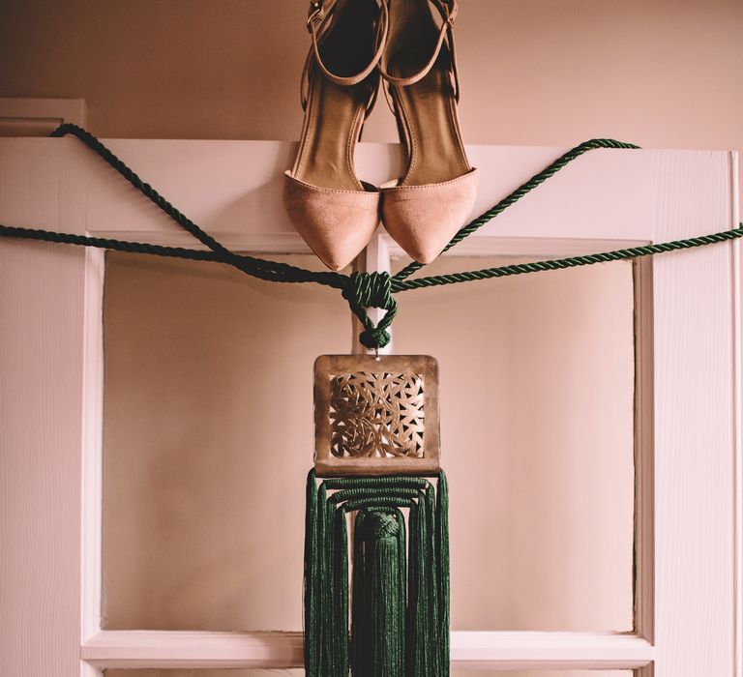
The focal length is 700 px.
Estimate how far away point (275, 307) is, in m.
0.80
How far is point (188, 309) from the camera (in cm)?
79.6
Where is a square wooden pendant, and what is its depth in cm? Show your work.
Location: (376, 415)
Edge pixels: (314, 412), (437, 418)
Size in the image = √((437 - 314)² + (418 - 412)²) = 123 px
Physical size ≈ 11.2 cm
Distance = focal length × physical size / size in the image = 700 × 11.2 / 123 = 63.7 cm
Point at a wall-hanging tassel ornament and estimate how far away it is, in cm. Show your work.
Location: (377, 523)
Edge pixels: (377, 358), (377, 674)
Size in the image = 674 - 358 = 316 px
Physical size ≈ 28.9 cm
Distance = focal length × physical size / size in the image = 700 × 28.9 / 316 = 64.0 cm
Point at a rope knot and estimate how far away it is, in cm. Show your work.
Location: (371, 298)
Edge pixels: (366, 273), (379, 347)
Size in the image = √((379 - 366)² + (347 - 273)²) = 75 px
Physical size ≈ 7.0 cm
Distance = focal length × physical size / size in the image = 700 × 7.0 / 75 = 65.3 cm
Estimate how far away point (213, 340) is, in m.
0.80
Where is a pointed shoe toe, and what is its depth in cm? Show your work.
Location: (332, 220)
Edge pixels: (283, 190), (368, 241)
Size in the image = √((368 - 283)² + (241 - 190)²) = 99 px
Physical size ≈ 9.1 cm
Distance = focal length × physical size / size in the image = 700 × 9.1 / 99 = 64.3 cm
